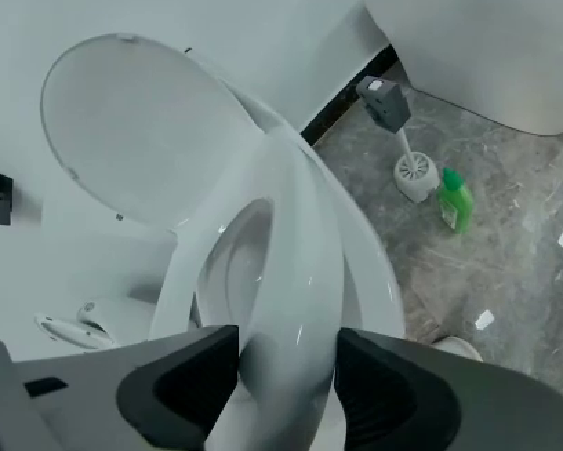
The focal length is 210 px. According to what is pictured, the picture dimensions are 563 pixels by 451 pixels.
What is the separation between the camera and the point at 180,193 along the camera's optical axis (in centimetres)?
40.9

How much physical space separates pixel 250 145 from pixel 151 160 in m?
0.195

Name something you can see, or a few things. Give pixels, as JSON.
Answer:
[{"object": "seat", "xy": [305, 240]}]

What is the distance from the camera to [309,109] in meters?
0.738

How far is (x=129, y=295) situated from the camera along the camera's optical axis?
108.4 centimetres

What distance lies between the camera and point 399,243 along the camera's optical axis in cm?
52.4

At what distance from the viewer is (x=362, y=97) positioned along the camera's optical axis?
31.6 cm

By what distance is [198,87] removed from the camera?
11.93 inches

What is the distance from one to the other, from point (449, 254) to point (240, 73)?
0.786m

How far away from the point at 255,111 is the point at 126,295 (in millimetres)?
1320

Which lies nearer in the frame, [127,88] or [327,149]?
[127,88]

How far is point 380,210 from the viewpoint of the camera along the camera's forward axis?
1.929 ft

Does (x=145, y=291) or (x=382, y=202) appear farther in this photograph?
(x=145, y=291)

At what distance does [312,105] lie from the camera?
0.728 m

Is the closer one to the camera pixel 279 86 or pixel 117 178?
pixel 117 178

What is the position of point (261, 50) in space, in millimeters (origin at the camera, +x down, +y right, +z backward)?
(-542, -64, -536)

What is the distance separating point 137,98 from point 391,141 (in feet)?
2.299

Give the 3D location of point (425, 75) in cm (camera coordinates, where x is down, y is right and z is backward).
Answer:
(-46.7, 44.0, -48.3)
